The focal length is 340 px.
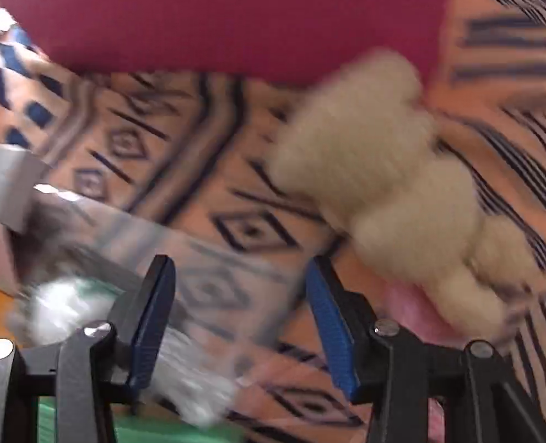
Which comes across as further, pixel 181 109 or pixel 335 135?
pixel 181 109

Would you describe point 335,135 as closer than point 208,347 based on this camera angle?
Yes

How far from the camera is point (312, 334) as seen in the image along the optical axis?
5.58 inches

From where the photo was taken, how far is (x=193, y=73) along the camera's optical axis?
0.620ft

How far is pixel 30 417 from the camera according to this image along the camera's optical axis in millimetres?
51

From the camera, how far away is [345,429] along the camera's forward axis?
12.3 cm

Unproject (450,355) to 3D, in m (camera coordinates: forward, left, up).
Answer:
(0.073, -0.045, -0.035)

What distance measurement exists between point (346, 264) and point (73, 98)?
0.221 metres

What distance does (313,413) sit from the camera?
0.422 feet

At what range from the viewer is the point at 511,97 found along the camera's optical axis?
0.505 feet

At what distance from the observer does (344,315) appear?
8.8 cm

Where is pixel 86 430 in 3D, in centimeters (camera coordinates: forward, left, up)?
(4.3, 3.0, -3.7)

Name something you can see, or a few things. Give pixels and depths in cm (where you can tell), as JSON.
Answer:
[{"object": "beige plush toy", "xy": [401, 192], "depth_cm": 11.9}, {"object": "clear plastic bag", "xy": [192, 377]}]

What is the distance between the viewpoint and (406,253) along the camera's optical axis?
11.7cm

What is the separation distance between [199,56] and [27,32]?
0.552 feet

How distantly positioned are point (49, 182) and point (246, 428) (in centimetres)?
19.2

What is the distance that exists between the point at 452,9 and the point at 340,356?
0.240 metres

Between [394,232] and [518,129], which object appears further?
[518,129]
